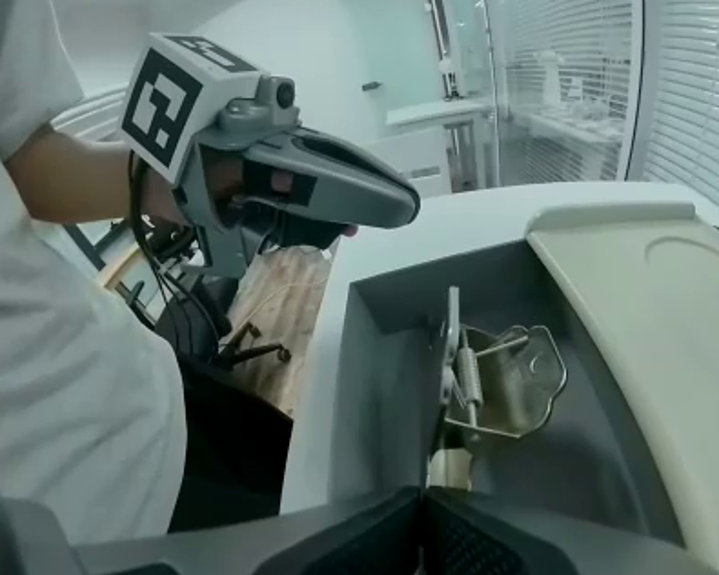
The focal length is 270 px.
What distance separates the spot at (394,304) from the camera in m? Answer: 0.197
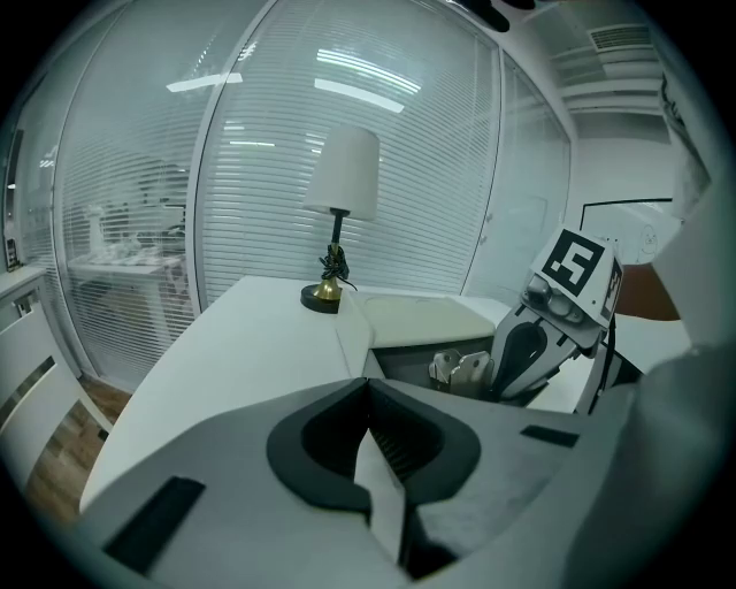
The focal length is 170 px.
What distance separates the lamp @ (342,185) from the camera in m? Answer: 0.273
